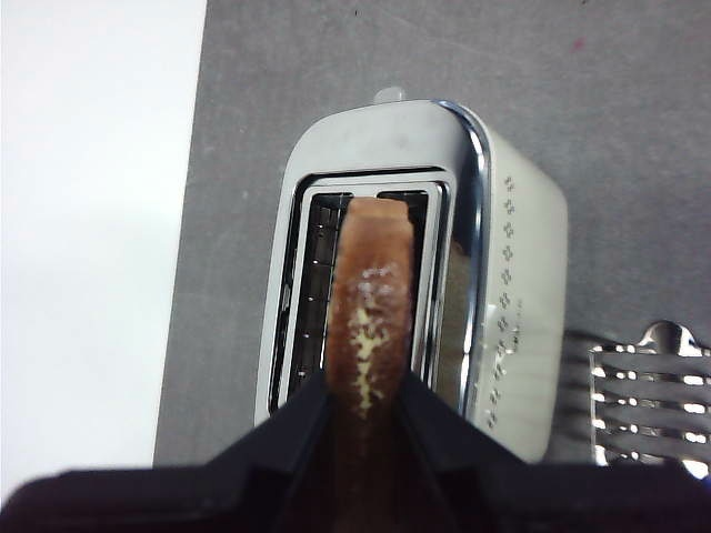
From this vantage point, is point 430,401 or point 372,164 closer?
point 430,401

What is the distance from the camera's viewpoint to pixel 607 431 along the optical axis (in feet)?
1.242

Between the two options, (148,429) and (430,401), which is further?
(148,429)

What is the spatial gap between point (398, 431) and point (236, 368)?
22.28 inches

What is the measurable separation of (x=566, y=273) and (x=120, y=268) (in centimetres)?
54.3

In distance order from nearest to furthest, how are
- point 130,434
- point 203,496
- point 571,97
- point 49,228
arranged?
point 203,496 < point 571,97 < point 49,228 < point 130,434

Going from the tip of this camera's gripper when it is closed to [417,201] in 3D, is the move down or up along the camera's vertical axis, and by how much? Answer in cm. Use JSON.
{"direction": "up", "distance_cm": 6.5}

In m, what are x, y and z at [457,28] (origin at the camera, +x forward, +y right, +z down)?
(0.493, 0.091, -0.233)

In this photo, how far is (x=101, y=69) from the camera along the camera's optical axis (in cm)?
62.1

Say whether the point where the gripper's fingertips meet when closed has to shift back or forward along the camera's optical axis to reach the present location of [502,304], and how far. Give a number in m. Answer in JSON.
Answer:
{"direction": "forward", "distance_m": 0.152}

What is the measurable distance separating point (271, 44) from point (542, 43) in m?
0.360

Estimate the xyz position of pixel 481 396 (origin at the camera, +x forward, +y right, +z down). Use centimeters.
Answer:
(26.9, 6.3, 6.9)

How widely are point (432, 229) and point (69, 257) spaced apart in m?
0.510

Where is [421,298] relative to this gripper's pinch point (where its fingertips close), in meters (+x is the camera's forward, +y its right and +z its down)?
(0.142, 0.032, -0.010)

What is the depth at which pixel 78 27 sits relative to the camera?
591 mm

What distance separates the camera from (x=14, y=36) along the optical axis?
0.536 m

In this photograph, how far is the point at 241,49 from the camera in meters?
0.691

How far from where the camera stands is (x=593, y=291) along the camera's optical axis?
15.51 inches

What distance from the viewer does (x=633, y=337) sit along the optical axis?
0.376 meters

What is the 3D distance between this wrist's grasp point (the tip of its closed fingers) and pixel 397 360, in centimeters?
3.3

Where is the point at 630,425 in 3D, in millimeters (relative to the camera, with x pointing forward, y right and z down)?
(371, 195, 116)

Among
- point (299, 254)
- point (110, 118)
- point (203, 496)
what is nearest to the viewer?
point (203, 496)

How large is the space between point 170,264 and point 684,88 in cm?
62.9

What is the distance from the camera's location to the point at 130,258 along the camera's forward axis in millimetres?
670

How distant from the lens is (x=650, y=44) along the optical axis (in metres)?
0.388

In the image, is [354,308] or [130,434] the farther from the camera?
[130,434]

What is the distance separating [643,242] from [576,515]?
377 mm
